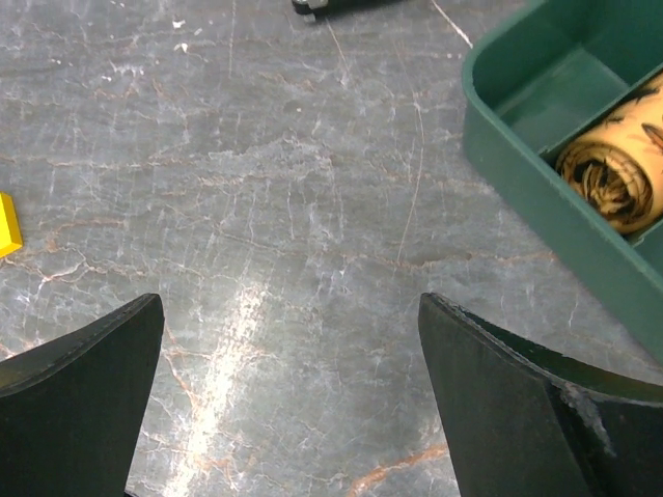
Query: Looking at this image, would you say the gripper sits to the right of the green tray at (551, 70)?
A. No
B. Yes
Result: A.
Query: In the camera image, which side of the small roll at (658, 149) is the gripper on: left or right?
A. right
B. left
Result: B.
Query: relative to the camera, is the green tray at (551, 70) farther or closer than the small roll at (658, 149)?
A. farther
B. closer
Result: A.
